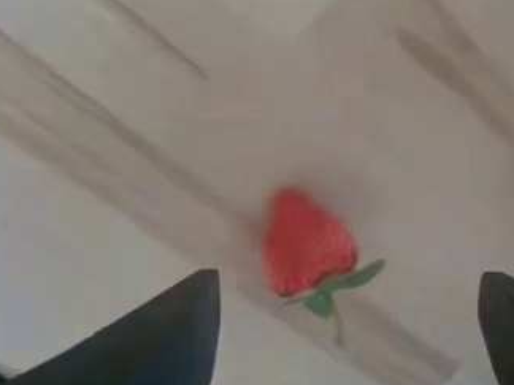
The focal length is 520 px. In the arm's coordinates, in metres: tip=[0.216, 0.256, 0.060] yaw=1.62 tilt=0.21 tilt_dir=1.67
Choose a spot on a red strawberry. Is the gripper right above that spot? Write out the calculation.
Red strawberry: pixel (310, 249)
Where the gripper would land: (300, 189)
Gap right in the picture ≈ 0.000 m
Gap up in the picture ≈ -0.015 m
Picture right, in the arm's axes = (cos(yaw), sin(yaw)) = (cos(1.62), sin(1.62)) = (-0.049, 0.999)
Picture up, in the arm's axes = (-sin(yaw), cos(yaw)) = (-0.999, -0.049)
Move = gap right × picture right + gap up × picture up = 0.000 × (-0.049, 0.999) + (-0.015) × (-0.999, -0.049) = (0.015, 0.001) m
New position = tip + move = (0.216, 0.256) + (0.015, 0.001) = (0.231, 0.257) m
Length of the move = √(0.015² + 0.001²) = 0.015 m
Lined up (within 0.02 m)? 0.015 < 0.02, so yes
